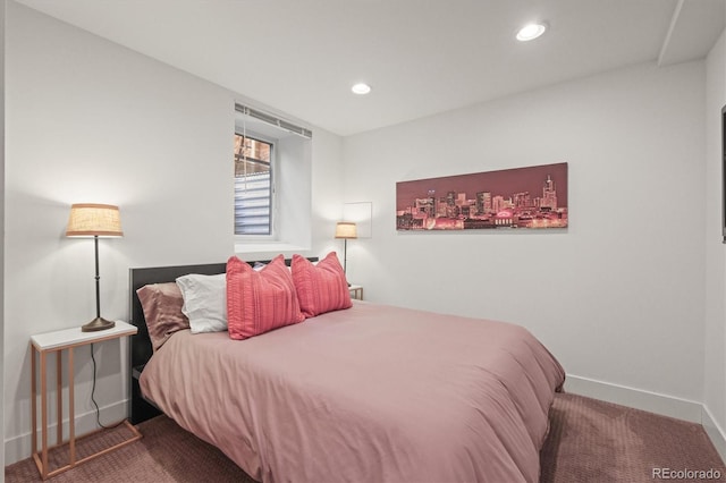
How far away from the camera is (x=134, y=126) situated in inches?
95.9

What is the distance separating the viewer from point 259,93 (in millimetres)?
3082

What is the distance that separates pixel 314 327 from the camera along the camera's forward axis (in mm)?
2279

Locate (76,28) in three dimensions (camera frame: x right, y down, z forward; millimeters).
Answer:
(-1784, -1325, 2180)

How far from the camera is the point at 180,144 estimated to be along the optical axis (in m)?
2.69

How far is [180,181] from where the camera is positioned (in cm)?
270

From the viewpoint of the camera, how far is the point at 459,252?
11.1ft

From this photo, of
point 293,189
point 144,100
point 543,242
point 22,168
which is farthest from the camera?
point 293,189

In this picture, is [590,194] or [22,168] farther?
[590,194]

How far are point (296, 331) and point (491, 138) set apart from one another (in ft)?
7.90

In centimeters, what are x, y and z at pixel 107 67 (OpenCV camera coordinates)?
(-169, -115, 231)

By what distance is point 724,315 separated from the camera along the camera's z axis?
206 centimetres

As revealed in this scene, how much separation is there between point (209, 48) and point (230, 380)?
2.15 m

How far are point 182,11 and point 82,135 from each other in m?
0.99

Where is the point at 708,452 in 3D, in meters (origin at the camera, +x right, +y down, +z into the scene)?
(2.02, 1.24, 2.05)

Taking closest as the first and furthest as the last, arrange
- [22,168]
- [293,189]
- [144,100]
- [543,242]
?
[22,168] → [144,100] → [543,242] → [293,189]

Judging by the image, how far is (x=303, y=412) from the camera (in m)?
1.39

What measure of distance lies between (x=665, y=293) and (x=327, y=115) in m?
3.21

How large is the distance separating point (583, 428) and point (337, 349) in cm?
179

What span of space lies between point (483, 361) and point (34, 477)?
2404 mm

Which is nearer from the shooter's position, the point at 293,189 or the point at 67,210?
the point at 67,210

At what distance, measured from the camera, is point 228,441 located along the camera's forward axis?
1.59 m

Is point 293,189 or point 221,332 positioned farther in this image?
point 293,189
